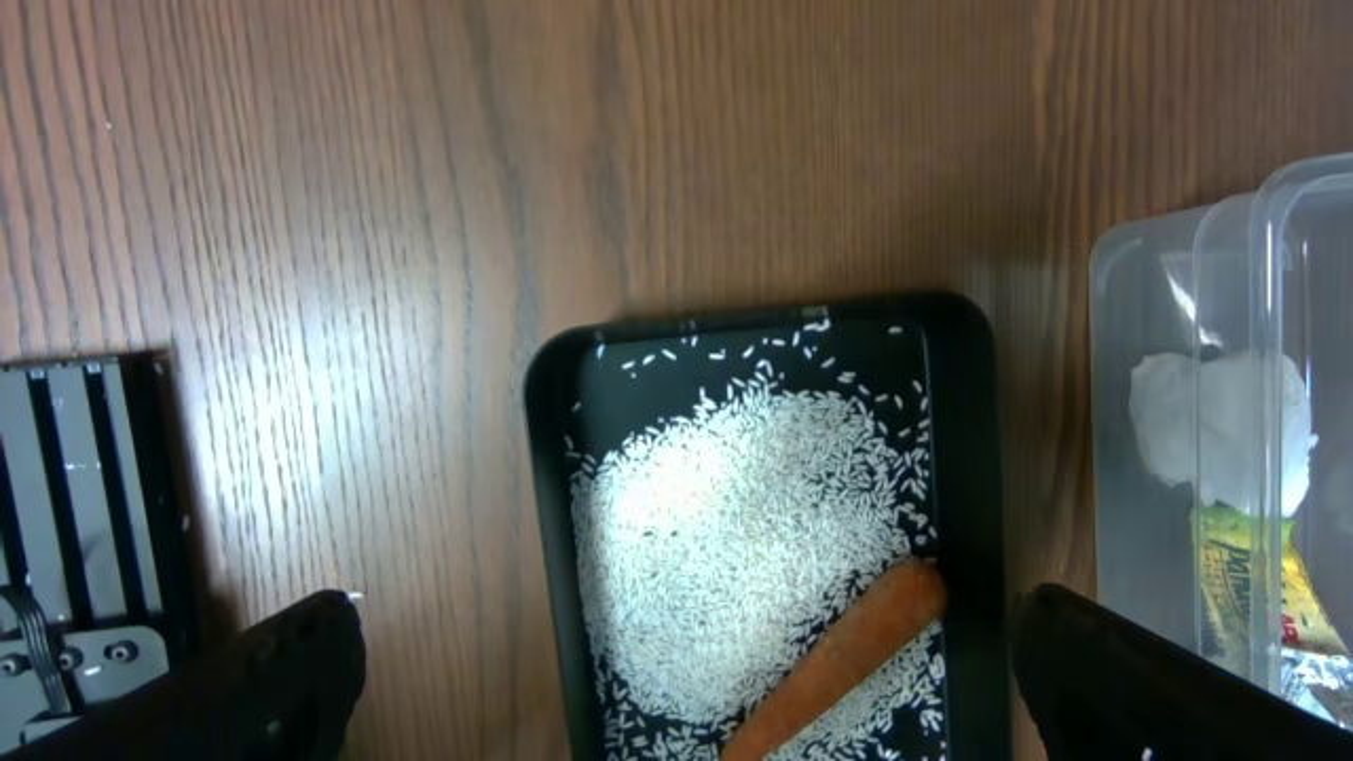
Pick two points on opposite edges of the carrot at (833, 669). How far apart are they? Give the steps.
Physical size ≈ 2.3 cm
Endpoints: (815, 648), (851, 690)
Apparent size = √((851 − 815)² + (690 − 648)²) = 55 px
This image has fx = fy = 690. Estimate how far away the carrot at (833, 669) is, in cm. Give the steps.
Depth = focal length × physical size / apparent size = 690 × 2.3 / 55 = 28.9 cm
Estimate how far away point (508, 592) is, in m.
0.306
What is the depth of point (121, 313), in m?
0.276
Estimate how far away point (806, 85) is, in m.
0.295
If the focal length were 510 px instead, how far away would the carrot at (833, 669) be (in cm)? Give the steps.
Depth = focal length × physical size / apparent size = 510 × 2.3 / 55 = 21.3 cm
